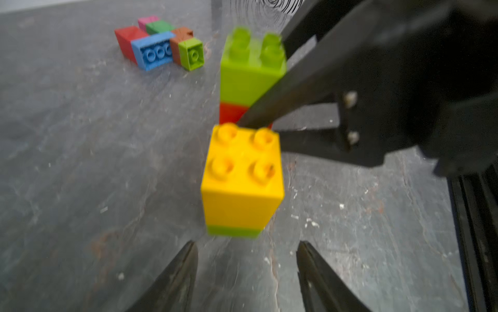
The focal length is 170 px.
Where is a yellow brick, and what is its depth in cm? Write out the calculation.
Position in the image: (242, 179)
Edges: (204, 172), (282, 179)
Apparent span = √((282 - 204)² + (179 - 172)²) = 78 px
Real span ≈ 3.1 cm
Distance from the camera = focal length × real span / apparent span = 170 × 3.1 / 78 = 6.8 cm
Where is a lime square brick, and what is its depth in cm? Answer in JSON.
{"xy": [253, 60], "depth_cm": 8.2}
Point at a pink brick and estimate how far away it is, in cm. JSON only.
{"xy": [144, 21], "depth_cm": 28.2}
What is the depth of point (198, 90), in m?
0.252
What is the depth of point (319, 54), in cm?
6.6
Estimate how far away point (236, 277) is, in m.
0.131
